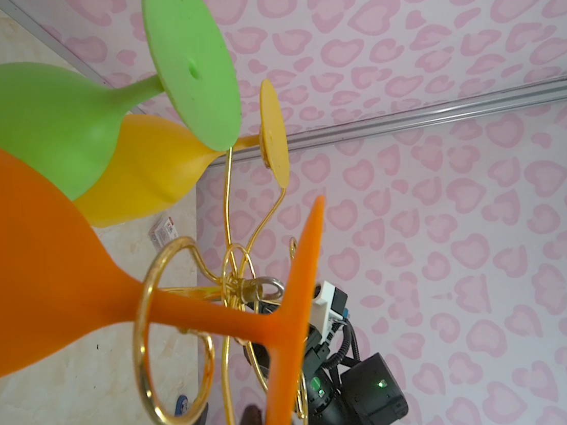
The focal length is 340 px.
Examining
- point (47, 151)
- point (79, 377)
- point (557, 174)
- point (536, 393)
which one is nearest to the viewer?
point (47, 151)

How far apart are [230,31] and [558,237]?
2.409ft

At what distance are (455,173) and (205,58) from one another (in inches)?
29.57

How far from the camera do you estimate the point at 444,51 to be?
2.132ft

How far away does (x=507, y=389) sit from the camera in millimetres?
692

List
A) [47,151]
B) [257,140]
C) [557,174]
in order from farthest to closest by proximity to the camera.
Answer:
[557,174], [257,140], [47,151]

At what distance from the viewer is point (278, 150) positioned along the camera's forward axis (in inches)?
10.28

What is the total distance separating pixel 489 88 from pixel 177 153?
0.75 m

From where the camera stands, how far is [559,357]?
68.7 centimetres

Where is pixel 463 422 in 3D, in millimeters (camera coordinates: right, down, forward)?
(360, 397, 695)

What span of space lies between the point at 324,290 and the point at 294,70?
1.289 ft

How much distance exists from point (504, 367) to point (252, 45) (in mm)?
750

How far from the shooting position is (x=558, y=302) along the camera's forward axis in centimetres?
70.6

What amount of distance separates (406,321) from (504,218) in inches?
11.45

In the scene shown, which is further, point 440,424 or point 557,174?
point 557,174

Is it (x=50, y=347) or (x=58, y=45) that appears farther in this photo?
(x=58, y=45)

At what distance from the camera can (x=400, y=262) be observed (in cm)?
78.5

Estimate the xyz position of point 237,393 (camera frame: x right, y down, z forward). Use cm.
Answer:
(-11.3, 40.4, 79.5)

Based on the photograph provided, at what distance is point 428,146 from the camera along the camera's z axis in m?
0.82

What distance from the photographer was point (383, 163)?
2.743 ft

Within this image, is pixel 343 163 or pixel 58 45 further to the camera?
pixel 343 163

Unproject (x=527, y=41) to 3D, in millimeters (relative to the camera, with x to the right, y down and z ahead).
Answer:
(428, -279, 647)

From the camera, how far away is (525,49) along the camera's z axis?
66.5cm
